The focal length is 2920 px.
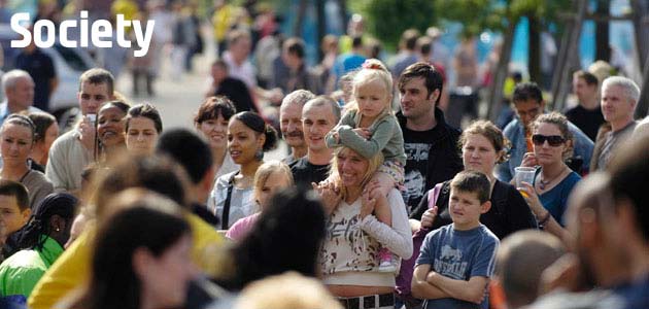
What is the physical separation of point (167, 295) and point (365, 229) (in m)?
6.91

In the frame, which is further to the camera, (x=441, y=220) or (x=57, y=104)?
(x=57, y=104)

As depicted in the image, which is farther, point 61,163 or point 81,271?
point 61,163

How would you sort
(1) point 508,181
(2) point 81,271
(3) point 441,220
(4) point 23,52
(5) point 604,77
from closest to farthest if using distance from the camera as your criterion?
(2) point 81,271 < (3) point 441,220 < (1) point 508,181 < (5) point 604,77 < (4) point 23,52

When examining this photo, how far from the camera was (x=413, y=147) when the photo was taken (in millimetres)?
17764

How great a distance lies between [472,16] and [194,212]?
24379mm

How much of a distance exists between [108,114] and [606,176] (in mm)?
11024

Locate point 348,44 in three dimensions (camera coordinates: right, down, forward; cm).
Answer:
(36, -161, 4287)

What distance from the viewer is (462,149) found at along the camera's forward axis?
678 inches

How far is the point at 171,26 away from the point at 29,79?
42944mm

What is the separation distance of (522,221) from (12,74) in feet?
34.0

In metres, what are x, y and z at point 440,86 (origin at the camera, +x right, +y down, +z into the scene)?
(0.73, -0.43, 18.41)

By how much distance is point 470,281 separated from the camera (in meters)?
14.9

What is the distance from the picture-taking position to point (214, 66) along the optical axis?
30.4 meters

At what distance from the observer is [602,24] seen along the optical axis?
33.2m

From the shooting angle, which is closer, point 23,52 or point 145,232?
point 145,232

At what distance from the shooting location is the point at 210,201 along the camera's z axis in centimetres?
1741

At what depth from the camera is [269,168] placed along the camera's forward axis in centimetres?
1545

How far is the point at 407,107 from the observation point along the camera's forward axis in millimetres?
18063

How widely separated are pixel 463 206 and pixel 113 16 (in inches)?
1919

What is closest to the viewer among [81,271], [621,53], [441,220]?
[81,271]

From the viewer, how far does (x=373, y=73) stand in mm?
16347

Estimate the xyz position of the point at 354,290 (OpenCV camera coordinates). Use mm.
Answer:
(156, 703, 15027)
